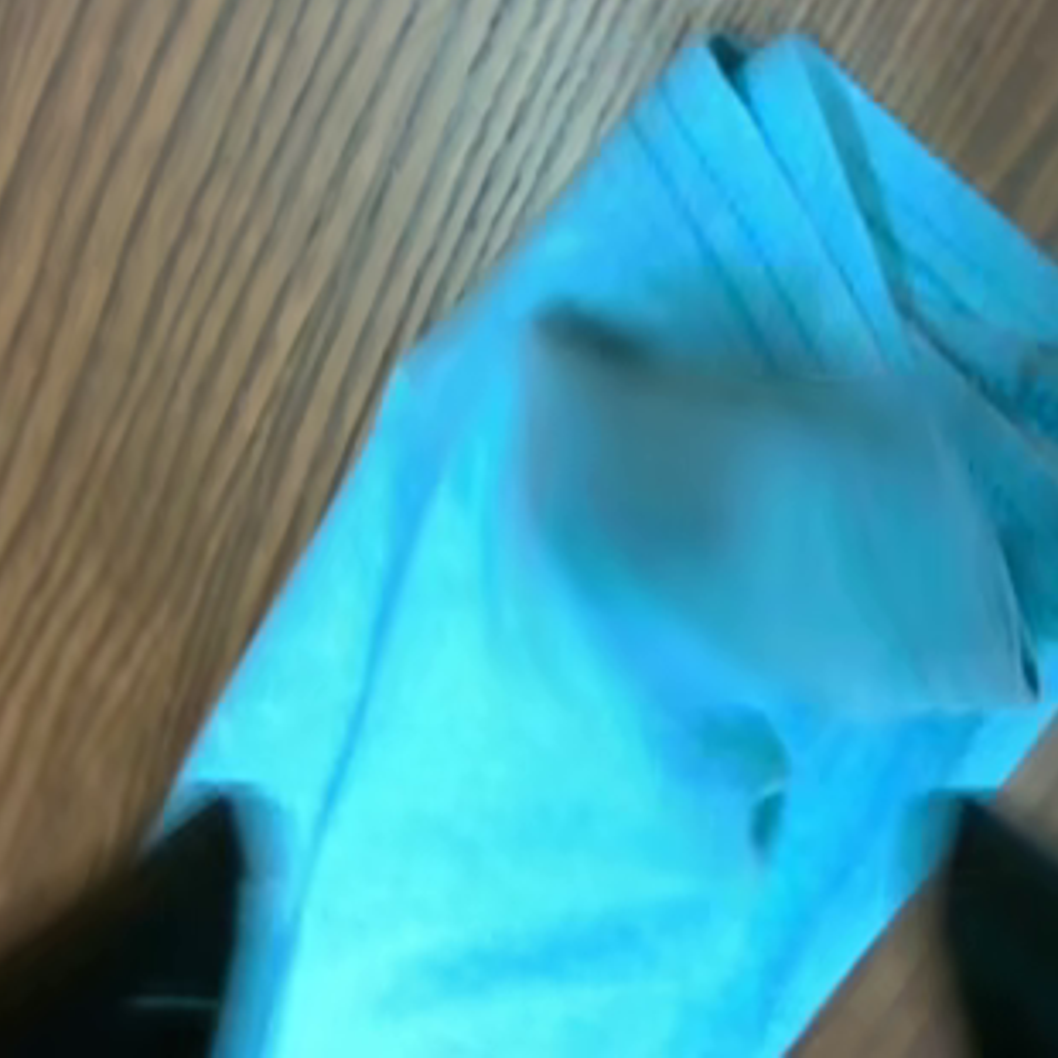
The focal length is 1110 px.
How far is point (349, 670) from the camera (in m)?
0.23
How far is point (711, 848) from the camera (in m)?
0.22
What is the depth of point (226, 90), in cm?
20.4
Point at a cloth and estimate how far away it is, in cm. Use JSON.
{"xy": [793, 479], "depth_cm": 18.8}
